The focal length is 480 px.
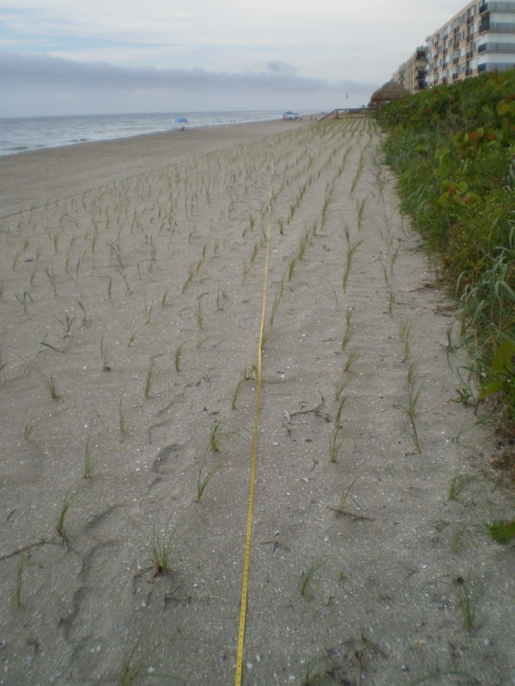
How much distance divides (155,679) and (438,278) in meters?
3.39

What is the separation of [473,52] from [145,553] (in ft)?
182

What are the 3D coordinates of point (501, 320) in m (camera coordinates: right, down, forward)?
(1.39, -0.13, 2.74)

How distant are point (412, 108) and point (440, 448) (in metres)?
12.2

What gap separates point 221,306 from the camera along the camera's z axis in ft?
12.2

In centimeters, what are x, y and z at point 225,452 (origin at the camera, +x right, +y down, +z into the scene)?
(-15, 51, 223)

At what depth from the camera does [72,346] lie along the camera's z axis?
3.22 meters

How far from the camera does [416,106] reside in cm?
1168

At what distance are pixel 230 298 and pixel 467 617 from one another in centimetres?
285

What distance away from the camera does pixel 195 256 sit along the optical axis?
489 cm

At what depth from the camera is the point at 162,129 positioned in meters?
39.6

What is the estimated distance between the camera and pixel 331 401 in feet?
8.32

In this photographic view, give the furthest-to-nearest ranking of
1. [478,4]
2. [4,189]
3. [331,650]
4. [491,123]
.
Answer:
[478,4]
[4,189]
[491,123]
[331,650]

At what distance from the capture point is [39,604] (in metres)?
1.58

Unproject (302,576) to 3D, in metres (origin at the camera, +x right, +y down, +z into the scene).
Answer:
(0.15, 0.80, 1.64)

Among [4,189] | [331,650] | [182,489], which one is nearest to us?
[331,650]

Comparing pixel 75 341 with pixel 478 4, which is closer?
pixel 75 341

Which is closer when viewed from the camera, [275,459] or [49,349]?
[275,459]

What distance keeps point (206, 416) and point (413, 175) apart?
505 cm

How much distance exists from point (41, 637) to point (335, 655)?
2.95ft

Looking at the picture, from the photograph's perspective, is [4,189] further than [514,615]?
Yes

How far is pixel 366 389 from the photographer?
8.55ft

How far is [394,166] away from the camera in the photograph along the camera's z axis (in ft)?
27.7
